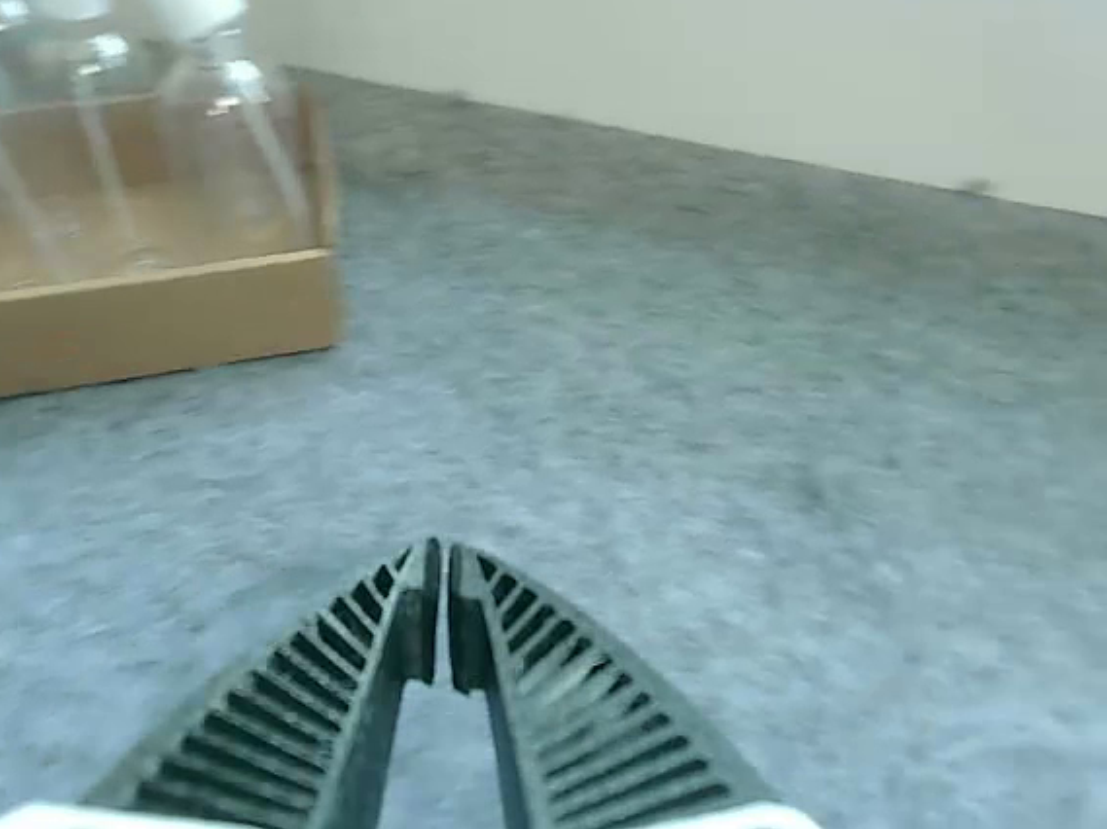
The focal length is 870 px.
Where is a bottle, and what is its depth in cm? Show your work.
Position in the image: (226, 111)
Edges: (160, 99), (281, 72)
Size in the image = √((281 - 160)² + (99 - 72)²) = 124 px
Physical size ≈ 3.9 cm
Depth = focal length · physical size / size in the image = 870 · 3.9 / 124 = 27.4 cm
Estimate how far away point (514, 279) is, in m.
0.356
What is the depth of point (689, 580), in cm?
24.3
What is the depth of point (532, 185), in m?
0.412
